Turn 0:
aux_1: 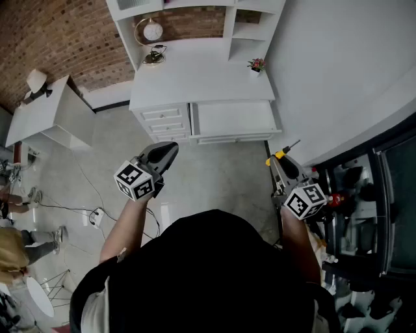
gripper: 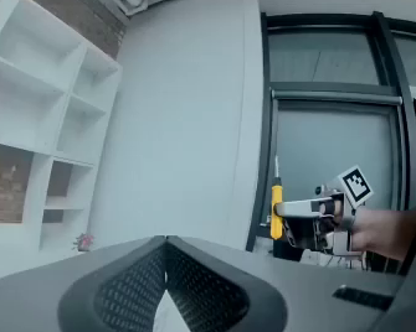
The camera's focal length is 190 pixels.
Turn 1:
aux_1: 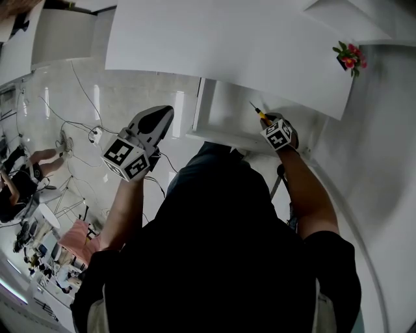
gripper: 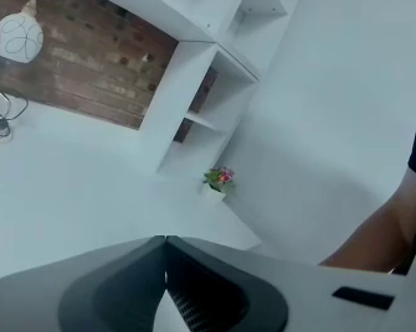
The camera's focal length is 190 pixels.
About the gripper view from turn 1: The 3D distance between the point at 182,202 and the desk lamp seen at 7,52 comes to 673 mm.
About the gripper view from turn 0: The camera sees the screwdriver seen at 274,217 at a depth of 351 mm.
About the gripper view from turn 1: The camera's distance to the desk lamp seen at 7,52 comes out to 231 mm.
